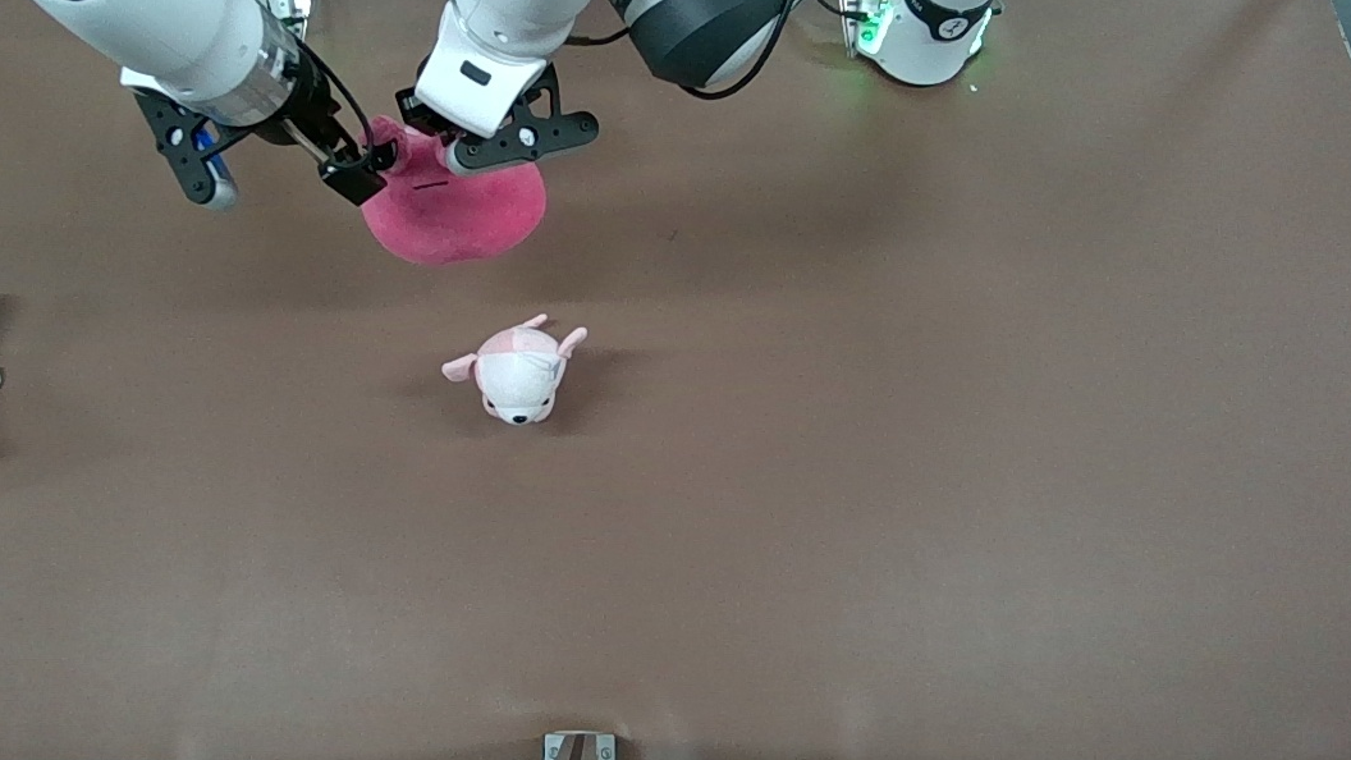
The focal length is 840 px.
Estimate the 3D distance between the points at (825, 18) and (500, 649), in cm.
104.9
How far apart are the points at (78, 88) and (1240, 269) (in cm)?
171.3
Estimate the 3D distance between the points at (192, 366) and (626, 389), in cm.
58.7
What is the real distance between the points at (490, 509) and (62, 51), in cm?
100.2
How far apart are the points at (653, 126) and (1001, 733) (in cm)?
90.2
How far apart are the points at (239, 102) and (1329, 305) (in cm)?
137.9
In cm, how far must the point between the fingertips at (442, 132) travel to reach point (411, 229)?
11.7
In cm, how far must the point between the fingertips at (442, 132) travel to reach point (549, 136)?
19.7
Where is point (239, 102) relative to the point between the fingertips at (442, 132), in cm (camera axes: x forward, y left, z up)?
-22.8, 10.3, -3.7
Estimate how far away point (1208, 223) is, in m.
1.193
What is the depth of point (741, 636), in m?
1.005
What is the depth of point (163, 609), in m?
1.030
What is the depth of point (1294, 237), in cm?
117.8
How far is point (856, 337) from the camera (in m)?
1.135
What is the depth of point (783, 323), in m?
1.147
